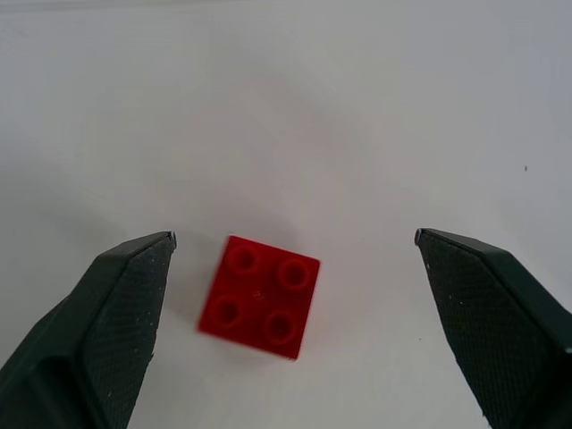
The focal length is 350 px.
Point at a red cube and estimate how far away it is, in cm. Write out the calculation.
Position in the image: (260, 298)
Edges: (246, 345), (276, 248)
Size in pixels = sqrt((276 - 246)**2 + (345 - 248)**2) = 102 px
Real size ~ 3.2 cm
Distance = focal length * real size / size in pixels = 350 * 3.2 / 102 = 11.0 cm
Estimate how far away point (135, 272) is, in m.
0.076
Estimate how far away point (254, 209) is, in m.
0.155
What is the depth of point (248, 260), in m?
0.116
